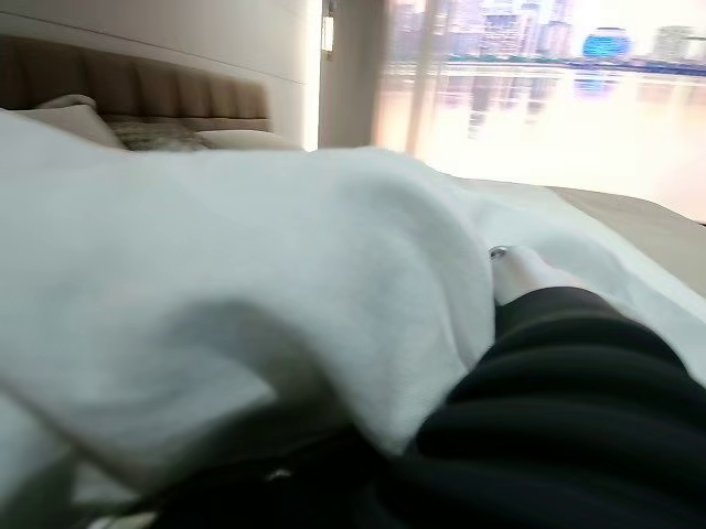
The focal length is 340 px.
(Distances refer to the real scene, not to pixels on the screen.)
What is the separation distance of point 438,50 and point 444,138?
0.56 m

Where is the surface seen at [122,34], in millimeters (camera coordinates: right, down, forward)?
(-834, -874, 1287)

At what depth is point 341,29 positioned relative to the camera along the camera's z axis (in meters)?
2.33

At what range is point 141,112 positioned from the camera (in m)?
1.24

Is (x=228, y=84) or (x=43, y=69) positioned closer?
(x=43, y=69)

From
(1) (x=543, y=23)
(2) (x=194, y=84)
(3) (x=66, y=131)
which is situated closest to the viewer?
(3) (x=66, y=131)

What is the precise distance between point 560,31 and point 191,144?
7.402ft

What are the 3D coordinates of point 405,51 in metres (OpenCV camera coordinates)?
(0.416, -1.481, 2.349)

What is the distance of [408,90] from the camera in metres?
2.46

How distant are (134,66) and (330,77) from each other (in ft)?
5.20

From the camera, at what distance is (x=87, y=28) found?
3.854 feet

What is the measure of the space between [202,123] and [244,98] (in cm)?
34.4

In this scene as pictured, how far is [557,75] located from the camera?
212.8 cm

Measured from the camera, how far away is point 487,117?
7.794 feet

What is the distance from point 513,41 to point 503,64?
0.421 feet

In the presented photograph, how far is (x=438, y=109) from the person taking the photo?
2464mm

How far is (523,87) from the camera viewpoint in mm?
2222

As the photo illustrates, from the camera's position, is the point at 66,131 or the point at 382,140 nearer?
the point at 66,131

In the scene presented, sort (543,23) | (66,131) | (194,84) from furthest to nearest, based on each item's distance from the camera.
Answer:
(543,23) → (194,84) → (66,131)

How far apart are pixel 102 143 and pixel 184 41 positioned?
906mm

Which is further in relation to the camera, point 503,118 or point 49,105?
point 503,118

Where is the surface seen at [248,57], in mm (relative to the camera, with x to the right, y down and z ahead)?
(-530, -1156, 1892)

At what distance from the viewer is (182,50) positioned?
152.9cm
